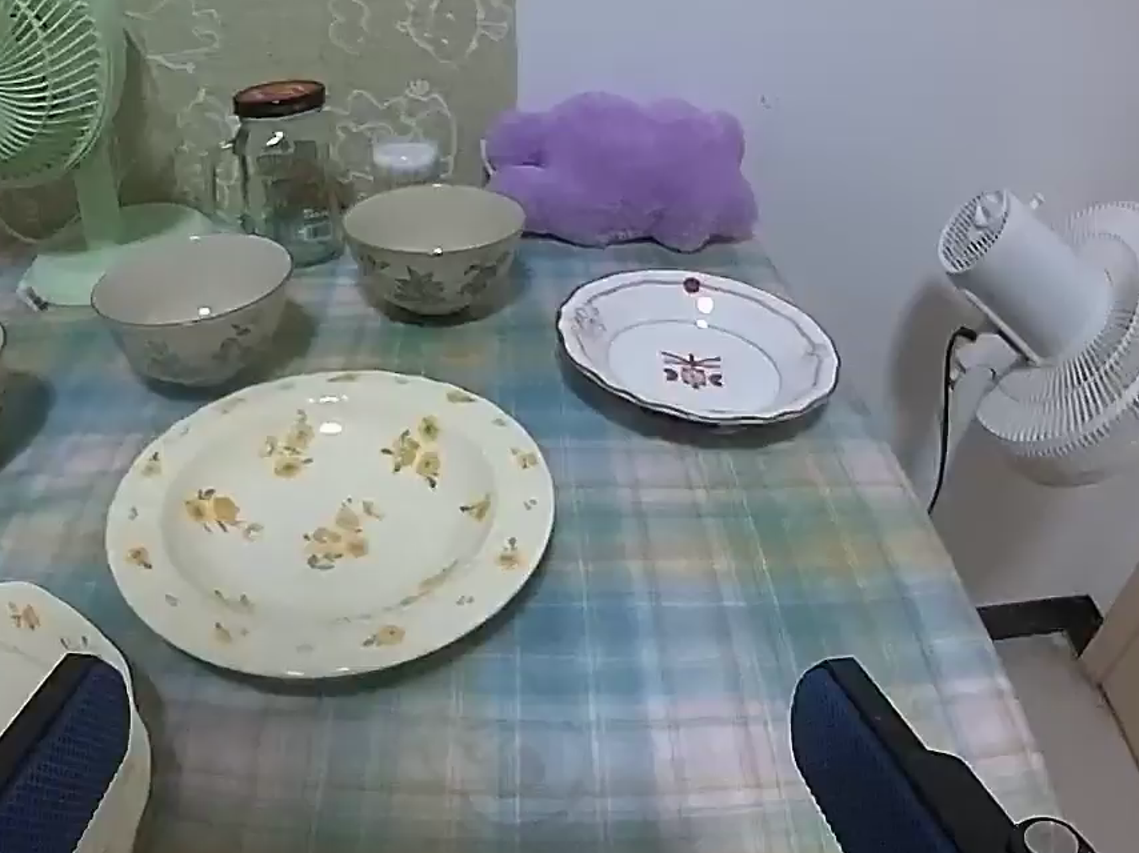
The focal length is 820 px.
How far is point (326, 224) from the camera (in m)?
0.625
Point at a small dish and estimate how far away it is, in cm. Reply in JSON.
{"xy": [719, 352], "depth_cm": 51.7}
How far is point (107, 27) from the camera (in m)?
0.458
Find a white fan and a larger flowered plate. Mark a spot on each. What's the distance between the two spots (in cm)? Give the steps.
White fan: at (1098, 352), depth ≈ 54.6 cm
Larger flowered plate: at (319, 527), depth ≈ 39.3 cm
Difference in the image plane ≈ 62.6 cm
Depth difference = 54.6 − 39.3 = 15.3 cm
Total distance = √(difference in the image plane² + depth difference²) = √(62.6² + 15.3²) = 64.4 cm
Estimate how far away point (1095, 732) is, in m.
0.977
